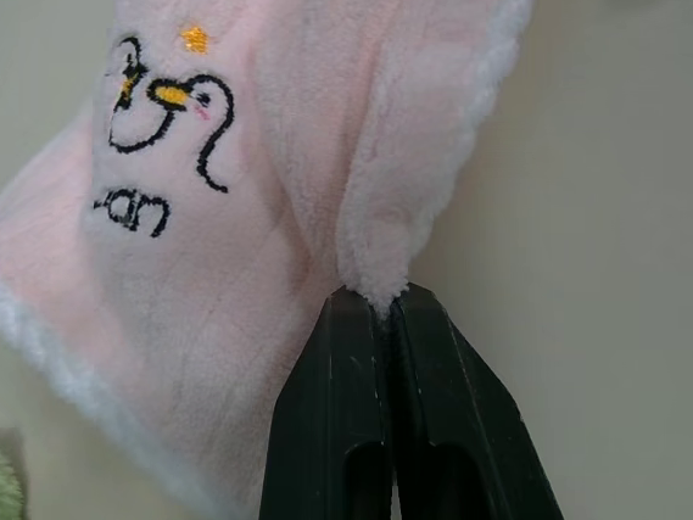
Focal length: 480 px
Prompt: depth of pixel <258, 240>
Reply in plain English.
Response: Pixel <258, 240> lies at roughly 10.5cm from the camera.

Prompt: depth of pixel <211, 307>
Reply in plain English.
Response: Pixel <211, 307> lies at roughly 10.4cm from the camera.

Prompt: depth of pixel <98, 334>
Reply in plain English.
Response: Pixel <98, 334> lies at roughly 11.5cm from the camera.

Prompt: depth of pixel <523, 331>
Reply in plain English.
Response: Pixel <523, 331> lies at roughly 9.0cm from the camera.

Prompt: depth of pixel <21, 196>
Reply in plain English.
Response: Pixel <21, 196> lies at roughly 13.4cm from the camera.

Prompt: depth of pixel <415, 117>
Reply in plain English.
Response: Pixel <415, 117> lies at roughly 8.5cm from the camera.

